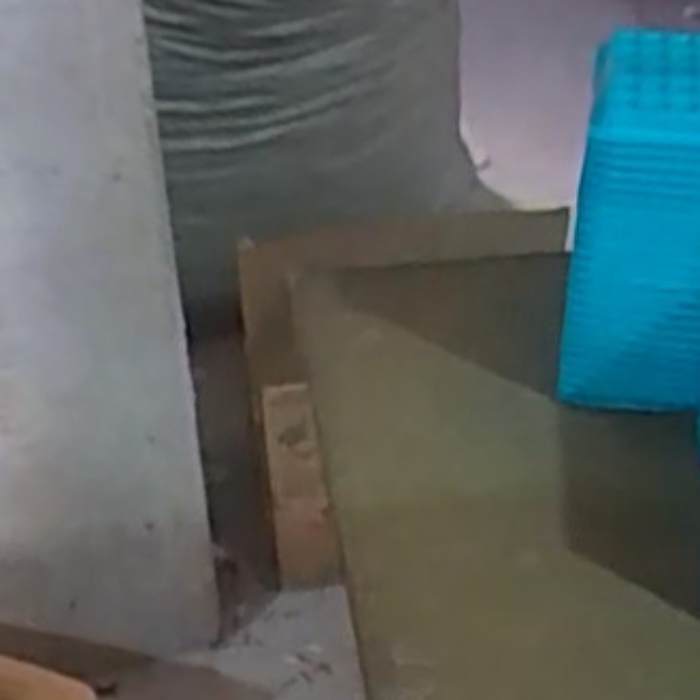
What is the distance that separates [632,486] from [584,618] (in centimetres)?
7.7

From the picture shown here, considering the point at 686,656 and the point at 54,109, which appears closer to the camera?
the point at 686,656

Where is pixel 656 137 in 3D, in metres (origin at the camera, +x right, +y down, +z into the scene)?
(0.118, -0.081, 0.535)

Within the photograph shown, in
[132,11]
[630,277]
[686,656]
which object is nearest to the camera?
[686,656]

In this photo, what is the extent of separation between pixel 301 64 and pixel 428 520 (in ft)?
3.26

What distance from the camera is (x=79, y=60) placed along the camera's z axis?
951mm

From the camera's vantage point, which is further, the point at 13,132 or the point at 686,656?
the point at 13,132

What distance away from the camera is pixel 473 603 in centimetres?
50.1

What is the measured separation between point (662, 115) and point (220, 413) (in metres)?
1.04

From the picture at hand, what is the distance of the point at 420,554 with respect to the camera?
0.53 m

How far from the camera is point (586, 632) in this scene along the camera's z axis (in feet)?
1.64

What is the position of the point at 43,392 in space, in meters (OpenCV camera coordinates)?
(-0.262, 0.037, 1.127)

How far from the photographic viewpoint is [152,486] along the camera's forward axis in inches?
48.08

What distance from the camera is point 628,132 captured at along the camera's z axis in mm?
535

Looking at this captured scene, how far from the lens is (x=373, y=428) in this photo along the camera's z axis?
1.958ft

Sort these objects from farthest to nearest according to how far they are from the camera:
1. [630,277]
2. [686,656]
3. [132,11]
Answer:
[132,11], [630,277], [686,656]

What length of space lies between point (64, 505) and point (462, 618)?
2.574 feet

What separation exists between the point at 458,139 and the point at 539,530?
1.56m

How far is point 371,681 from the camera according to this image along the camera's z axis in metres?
0.48

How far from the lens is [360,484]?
567 mm

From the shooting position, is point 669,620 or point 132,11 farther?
point 132,11

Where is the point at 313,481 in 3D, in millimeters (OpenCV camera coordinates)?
(-36, 132, 1315)

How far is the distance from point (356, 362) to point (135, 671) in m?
0.80
